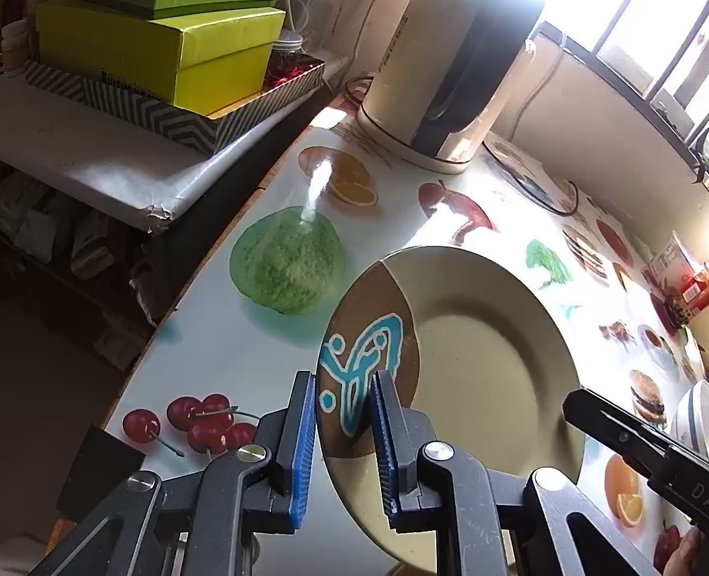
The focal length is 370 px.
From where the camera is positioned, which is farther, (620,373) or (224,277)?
(620,373)

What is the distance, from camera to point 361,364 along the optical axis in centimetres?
12.8

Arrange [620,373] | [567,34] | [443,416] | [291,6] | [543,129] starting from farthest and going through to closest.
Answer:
[543,129], [567,34], [291,6], [620,373], [443,416]

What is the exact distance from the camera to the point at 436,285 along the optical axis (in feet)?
0.522

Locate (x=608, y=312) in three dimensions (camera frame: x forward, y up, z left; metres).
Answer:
(0.354, -0.028, -0.300)

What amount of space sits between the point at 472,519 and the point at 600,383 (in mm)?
309

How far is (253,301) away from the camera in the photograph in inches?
8.12

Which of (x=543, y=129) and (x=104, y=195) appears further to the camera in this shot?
(x=543, y=129)

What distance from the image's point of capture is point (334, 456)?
0.354 feet

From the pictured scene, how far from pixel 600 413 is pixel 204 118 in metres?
0.320

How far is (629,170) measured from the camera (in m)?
0.532

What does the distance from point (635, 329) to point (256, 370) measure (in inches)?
17.77

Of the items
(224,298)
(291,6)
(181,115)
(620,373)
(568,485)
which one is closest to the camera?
(568,485)

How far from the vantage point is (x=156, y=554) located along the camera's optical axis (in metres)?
0.049

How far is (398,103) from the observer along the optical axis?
1.083 ft

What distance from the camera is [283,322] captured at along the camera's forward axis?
20.6 cm

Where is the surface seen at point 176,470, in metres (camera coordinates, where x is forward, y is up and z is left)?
(0.140, -0.085, 0.082)

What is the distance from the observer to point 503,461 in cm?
14.2

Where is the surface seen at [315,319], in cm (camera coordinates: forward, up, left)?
(21.5, -1.9, 2.3)

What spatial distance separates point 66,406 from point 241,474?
0.843 metres

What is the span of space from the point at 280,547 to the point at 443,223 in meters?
0.279

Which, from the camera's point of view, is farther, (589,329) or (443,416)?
(589,329)

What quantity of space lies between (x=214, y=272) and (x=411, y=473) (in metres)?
0.174
